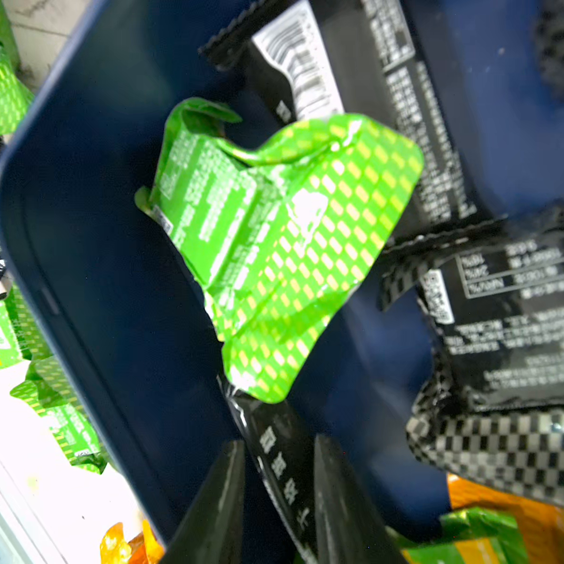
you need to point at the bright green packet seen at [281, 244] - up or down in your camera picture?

up

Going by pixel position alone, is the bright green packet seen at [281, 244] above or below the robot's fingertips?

above

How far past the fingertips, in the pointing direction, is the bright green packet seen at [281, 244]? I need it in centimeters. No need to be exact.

approximately 1 cm

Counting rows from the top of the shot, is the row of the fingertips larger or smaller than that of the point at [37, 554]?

smaller

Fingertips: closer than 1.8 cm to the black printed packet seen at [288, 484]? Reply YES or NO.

YES

